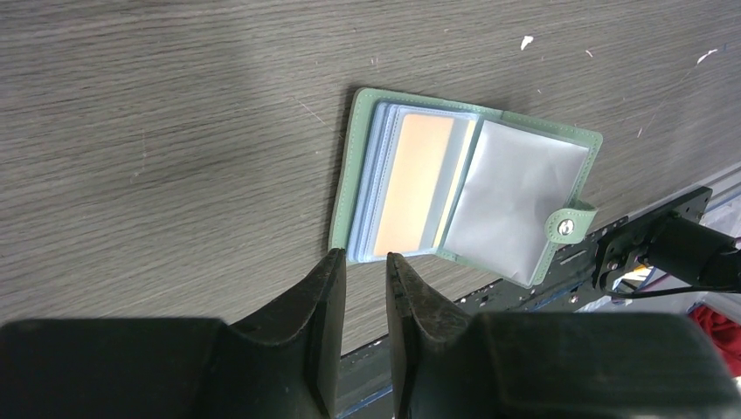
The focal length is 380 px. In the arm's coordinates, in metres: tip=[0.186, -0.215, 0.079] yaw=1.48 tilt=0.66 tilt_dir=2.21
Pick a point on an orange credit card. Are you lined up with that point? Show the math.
Orange credit card: at (414, 187)
Where the gripper would land, going straight down: (304, 198)
Offset right in the picture ≈ 0.061 m
Offset up in the picture ≈ -0.001 m
Picture right, in the arm's axes = (cos(yaw), sin(yaw)) = (cos(1.48), sin(1.48)) = (0.091, 0.996)
Picture up, in the arm's axes = (-sin(yaw), cos(yaw)) = (-0.996, 0.091)
Move = offset right * picture right + offset up * picture up = 0.061 * (0.091, 0.996) + (-0.001) * (-0.996, 0.091) = (0.007, 0.061) m
New position = tip + move = (0.186, -0.215) + (0.007, 0.061) = (0.193, -0.154) m
Length of the move = sqrt(0.007^2 + 0.061^2) = 0.061 m
Lined up (within 0.02 m)? 0.061 >= 0.02, so no
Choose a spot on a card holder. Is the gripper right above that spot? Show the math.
Card holder: at (524, 131)
Where the gripper would land, going straight down: (304, 198)
Offset right in the picture ≈ 0.123 m
Offset up in the picture ≈ 0.027 m
Picture right, in the arm's axes = (cos(yaw), sin(yaw)) = (cos(1.48), sin(1.48)) = (0.091, 0.996)
Picture up, in the arm's axes = (-sin(yaw), cos(yaw)) = (-0.996, 0.091)
Move = offset right * picture right + offset up * picture up = 0.123 * (0.091, 0.996) + 0.027 * (-0.996, 0.091) = (-0.016, 0.125) m
New position = tip + move = (0.186, -0.215) + (-0.016, 0.125) = (0.170, -0.090) m
Length of the move = sqrt((-0.016)^2 + 0.125^2) = 0.126 m
Lined up (within 0.02 m)? 0.126 >= 0.02, so no
